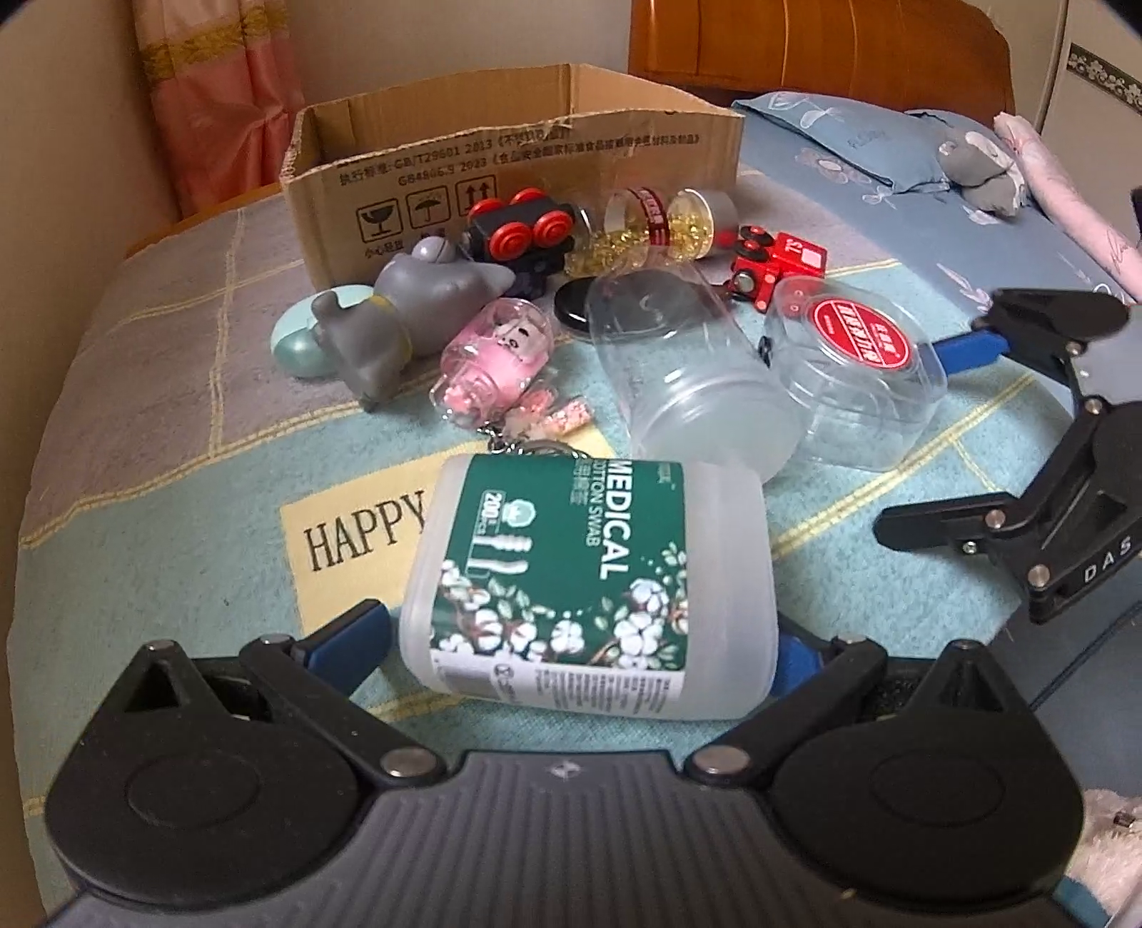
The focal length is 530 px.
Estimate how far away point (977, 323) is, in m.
0.193
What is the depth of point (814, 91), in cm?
94.0
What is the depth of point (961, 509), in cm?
13.7
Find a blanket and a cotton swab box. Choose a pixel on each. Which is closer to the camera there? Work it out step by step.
Blanket: pixel (179, 442), depth ~ 19.1 cm
Cotton swab box: pixel (584, 577), depth ~ 11.3 cm
Comparison: 11.3 < 19.1
Answer: cotton swab box
